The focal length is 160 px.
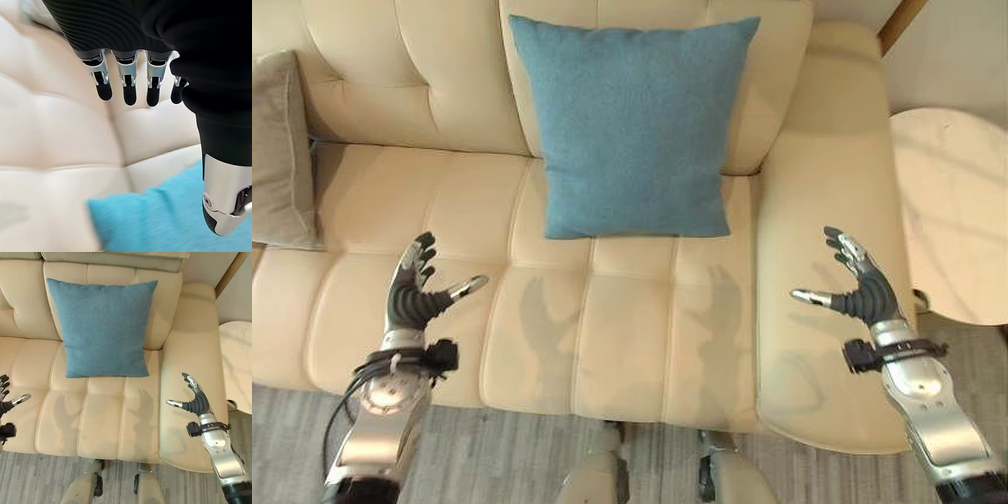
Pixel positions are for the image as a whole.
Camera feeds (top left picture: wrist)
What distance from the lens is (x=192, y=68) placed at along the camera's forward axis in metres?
0.061

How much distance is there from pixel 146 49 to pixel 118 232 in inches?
14.09

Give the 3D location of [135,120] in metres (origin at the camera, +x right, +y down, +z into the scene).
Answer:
(0.035, -0.020, 0.611)

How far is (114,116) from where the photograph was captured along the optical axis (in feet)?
2.058

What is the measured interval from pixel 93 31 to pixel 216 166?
0.090m

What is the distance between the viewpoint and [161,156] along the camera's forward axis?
0.549m

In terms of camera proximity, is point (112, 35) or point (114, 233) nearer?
point (112, 35)

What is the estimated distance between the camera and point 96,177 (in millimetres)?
416

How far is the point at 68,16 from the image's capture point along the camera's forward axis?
76 millimetres

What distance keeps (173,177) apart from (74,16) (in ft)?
1.446

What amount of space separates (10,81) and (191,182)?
469 mm

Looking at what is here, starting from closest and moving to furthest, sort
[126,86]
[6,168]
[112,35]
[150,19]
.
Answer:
[150,19], [112,35], [126,86], [6,168]

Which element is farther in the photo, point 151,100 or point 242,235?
point 242,235

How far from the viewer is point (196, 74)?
0.199 ft

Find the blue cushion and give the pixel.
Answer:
(170,220)

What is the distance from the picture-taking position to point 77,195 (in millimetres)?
350

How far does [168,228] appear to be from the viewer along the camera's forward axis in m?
0.325

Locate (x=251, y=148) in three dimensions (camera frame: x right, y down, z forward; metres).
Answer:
(0.054, 0.010, 0.066)
